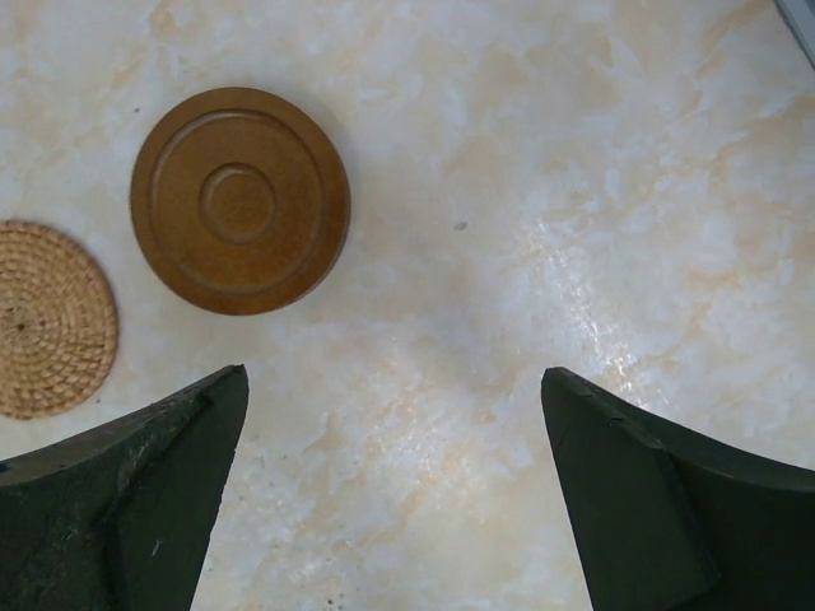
the wooden coaster at pixel (242, 197) how wide
Options: 7 inches | 4 inches | 3 inches
4 inches
For this image, determine the depth of the wooden coaster at pixel (242, 197).
Options: 10 inches | 5 inches
10 inches
